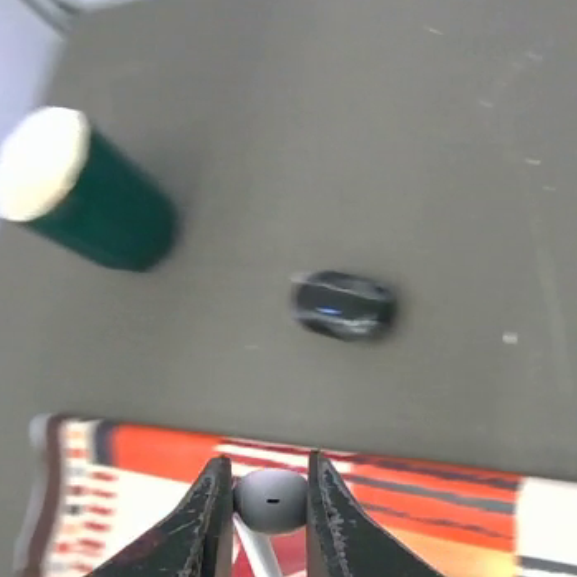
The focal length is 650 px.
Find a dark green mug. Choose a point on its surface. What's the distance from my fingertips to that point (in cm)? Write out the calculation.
Where the fingertips would meet: pixel (274, 472), depth ≈ 14.9 cm
Dark green mug: pixel (65, 184), depth ≈ 40.6 cm
Ahead = object depth − fingertip depth = 40.6 − 14.9 = 25.7 cm
Right of the fingertips ≈ -13.8 cm
Down from the fingertips ≈ -14.6 cm
Total distance = √(ahead² + right² + down²) = √(25.7² + (-13.8)² + (-14.6)²) = 32.6 cm
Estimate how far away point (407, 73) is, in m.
0.437
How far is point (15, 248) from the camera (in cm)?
61.4
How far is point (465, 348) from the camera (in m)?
0.364
